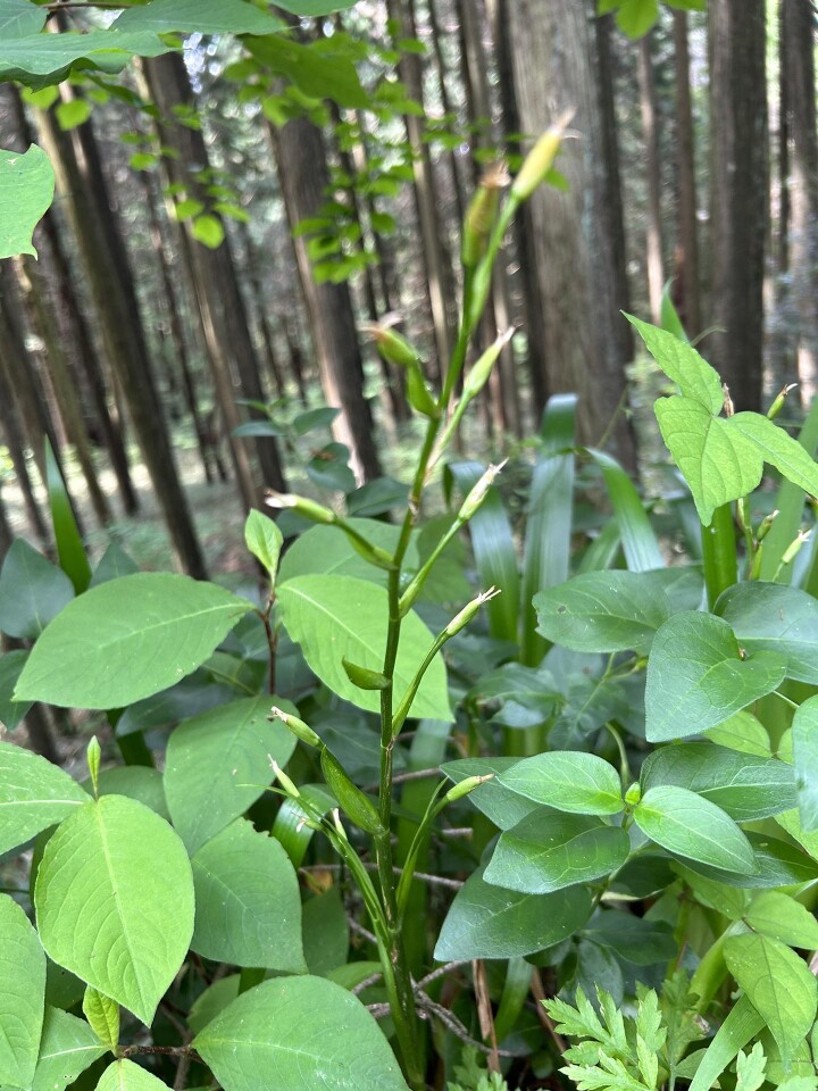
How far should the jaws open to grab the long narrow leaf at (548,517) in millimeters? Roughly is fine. 26 millimetres
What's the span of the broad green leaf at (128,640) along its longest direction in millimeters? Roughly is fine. 98 millimetres
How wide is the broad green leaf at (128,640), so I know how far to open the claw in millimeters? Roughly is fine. 48 millimetres
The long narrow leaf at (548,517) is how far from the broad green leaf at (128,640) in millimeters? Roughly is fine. 298 millimetres
